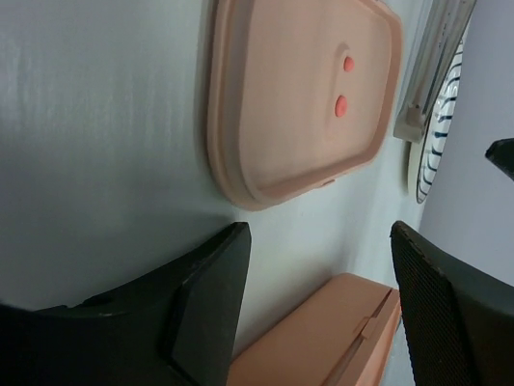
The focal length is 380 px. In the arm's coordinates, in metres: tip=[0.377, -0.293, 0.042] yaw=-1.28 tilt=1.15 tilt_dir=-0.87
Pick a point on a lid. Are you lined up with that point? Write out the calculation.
Lid: at (307, 46)
Where the gripper would land if lowered straight down: (258, 214)
Offset right in the image ≈ 0.039 m
Offset up in the image ≈ 0.063 m
Image right, in the arm's axes = (cos(yaw), sin(yaw)) = (cos(-1.28), sin(-1.28)) = (0.287, -0.958)
Image up, in the arm's axes = (-sin(yaw), cos(yaw)) = (0.958, 0.287)
Move = offset right × image right + offset up × image up = 0.039 × (0.287, -0.958) + 0.063 × (0.958, 0.287) = (0.072, -0.019) m
Goal = tip + move = (0.377, -0.293) + (0.072, -0.019) = (0.449, -0.312) m
Distance to move = √(0.072² + (-0.019)²) = 0.074 m
Lined up (within 0.02 m)? 0.074 ≥ 0.02, so no
